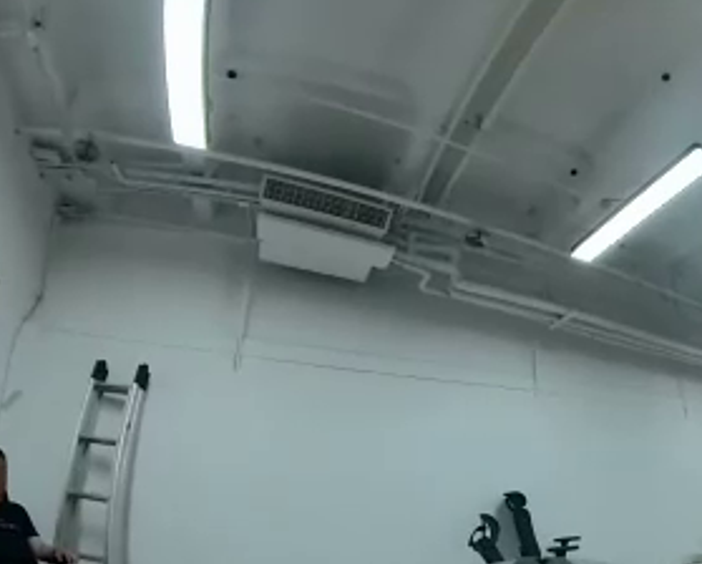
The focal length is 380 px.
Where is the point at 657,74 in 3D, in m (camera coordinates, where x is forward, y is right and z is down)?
(6.996, 6.344, -5.563)

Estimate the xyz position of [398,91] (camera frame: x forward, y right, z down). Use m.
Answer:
(9.064, 0.798, -4.351)

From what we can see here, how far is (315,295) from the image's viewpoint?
40.892ft

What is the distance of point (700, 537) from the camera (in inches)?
330.69

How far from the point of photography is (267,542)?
28.856 ft

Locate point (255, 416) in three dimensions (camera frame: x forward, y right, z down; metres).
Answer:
(10.456, -2.672, 3.357)

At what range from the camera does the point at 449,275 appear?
11.758 metres

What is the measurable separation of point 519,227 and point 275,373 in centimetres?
897.3

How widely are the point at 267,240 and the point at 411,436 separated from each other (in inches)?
259.03

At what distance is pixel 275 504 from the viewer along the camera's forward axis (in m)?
9.301

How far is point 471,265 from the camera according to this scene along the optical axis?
12.461 metres

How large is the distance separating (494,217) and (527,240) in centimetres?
303.9

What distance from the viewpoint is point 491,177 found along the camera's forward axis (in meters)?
11.077

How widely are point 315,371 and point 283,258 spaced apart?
10.664ft

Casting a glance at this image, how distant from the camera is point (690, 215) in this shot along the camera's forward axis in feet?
32.159

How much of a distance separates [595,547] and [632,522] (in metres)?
2.067

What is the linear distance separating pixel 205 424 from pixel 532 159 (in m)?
11.184

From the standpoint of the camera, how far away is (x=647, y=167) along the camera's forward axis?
355.91 inches
